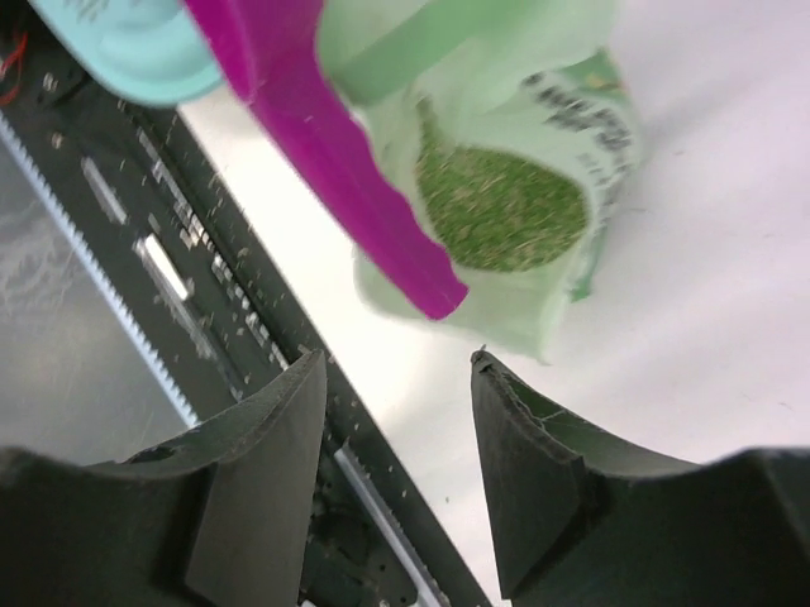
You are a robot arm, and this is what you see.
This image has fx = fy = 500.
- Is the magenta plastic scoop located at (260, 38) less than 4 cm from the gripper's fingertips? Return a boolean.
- false
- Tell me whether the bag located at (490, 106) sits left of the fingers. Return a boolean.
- false
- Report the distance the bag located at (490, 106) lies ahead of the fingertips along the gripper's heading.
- around 12.1 cm
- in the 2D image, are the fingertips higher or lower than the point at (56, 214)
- lower
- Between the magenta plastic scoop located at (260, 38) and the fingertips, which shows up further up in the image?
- the magenta plastic scoop located at (260, 38)
